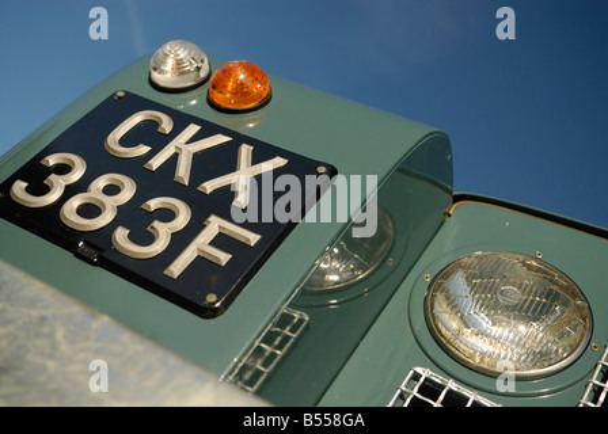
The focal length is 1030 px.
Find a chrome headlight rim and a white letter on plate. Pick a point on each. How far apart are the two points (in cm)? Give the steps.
Chrome headlight rim: at (474, 364), depth ≈ 106.9 cm
White letter on plate: at (208, 248), depth ≈ 99.0 cm
Difference in the image plane ≈ 29.6 cm
Depth difference = 106.9 - 99.0 = 7.9 cm
Straight-line distance = sqrt(difference in the image plane^2 + depth difference^2) = sqrt(29.6^2 + 7.9^2) = 30.6 cm
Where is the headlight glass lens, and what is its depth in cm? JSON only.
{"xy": [508, 315], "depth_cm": 110.0}
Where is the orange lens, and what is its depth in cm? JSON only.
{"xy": [239, 87], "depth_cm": 114.4}
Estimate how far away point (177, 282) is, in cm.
97.0
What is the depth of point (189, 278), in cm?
97.3
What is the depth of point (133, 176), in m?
1.066
